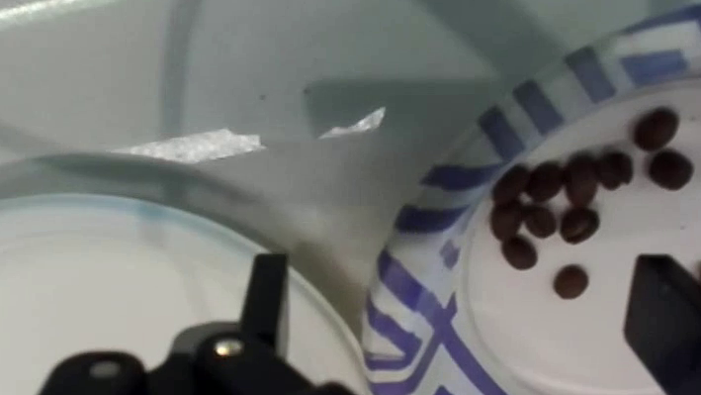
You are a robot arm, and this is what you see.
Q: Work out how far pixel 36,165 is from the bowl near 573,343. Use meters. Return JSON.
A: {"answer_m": 0.150}
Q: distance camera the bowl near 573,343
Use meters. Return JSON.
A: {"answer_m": 0.202}
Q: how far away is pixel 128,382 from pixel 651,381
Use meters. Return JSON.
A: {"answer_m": 0.158}
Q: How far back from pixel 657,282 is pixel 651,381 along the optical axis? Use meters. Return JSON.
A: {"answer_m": 0.057}
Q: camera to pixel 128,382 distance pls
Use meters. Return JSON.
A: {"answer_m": 0.106}
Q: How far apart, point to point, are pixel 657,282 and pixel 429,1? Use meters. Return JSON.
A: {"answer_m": 0.077}
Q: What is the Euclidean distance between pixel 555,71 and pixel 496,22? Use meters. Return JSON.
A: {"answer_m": 0.033}
